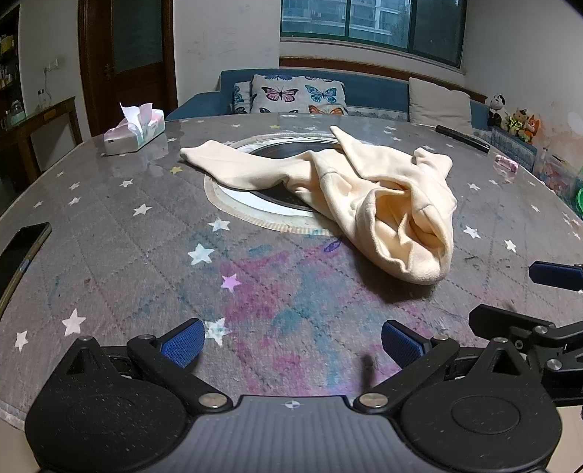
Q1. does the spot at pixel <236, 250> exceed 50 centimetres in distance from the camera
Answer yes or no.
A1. No

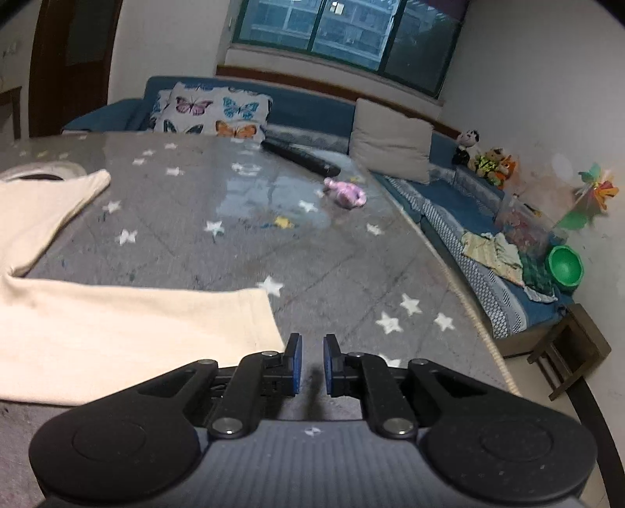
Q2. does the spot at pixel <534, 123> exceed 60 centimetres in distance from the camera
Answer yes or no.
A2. Yes

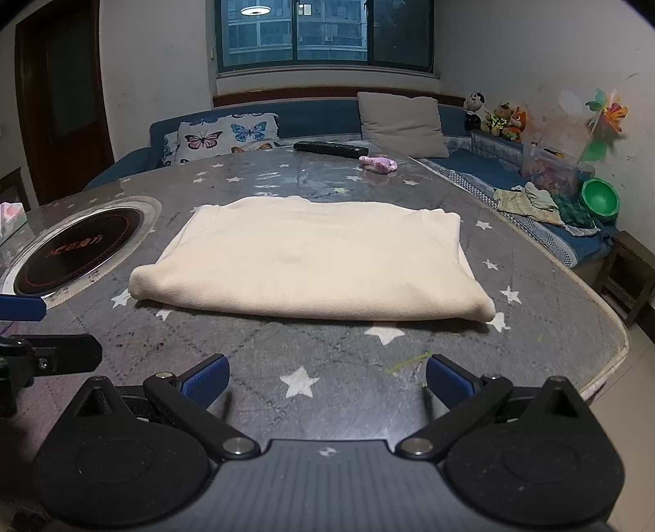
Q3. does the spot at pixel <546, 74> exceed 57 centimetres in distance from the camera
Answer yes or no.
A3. Yes

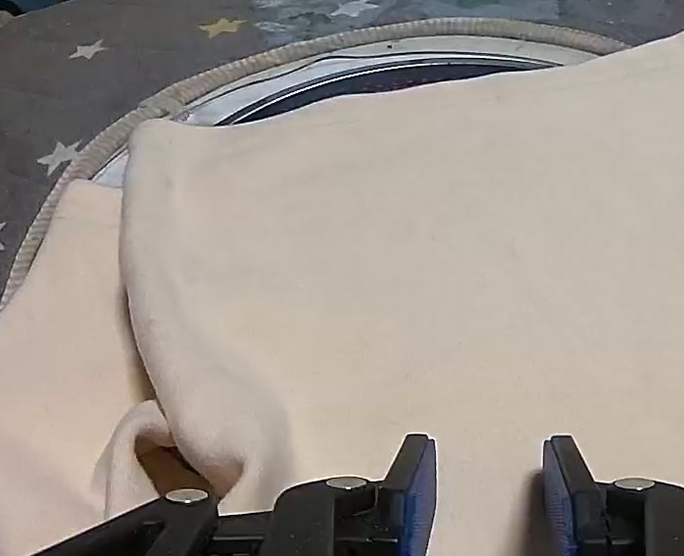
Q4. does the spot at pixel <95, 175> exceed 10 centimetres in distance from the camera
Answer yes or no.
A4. Yes

